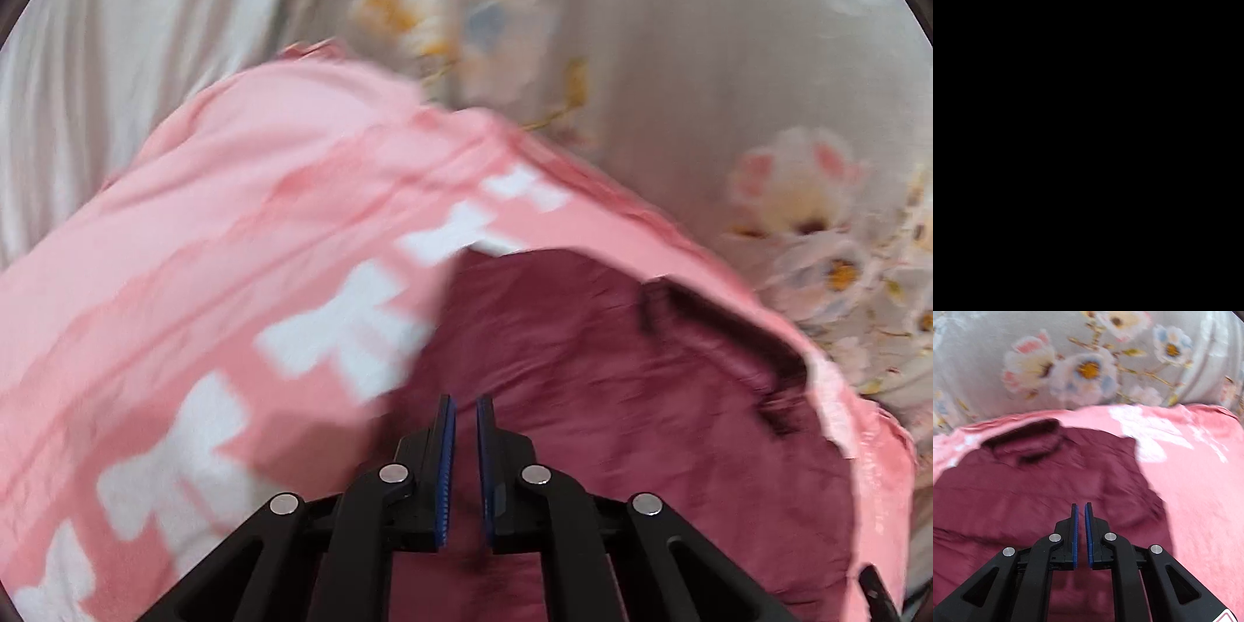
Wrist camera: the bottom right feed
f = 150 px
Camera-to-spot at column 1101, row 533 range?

roughly 8.2 centimeters

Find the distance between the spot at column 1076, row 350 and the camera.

roughly 31.5 centimeters

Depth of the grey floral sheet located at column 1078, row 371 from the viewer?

roughly 36.8 centimeters

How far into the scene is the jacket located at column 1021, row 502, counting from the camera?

roughly 20.9 centimeters

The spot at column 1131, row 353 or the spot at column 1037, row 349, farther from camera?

the spot at column 1131, row 353

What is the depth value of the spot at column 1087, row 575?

roughly 12.0 centimeters

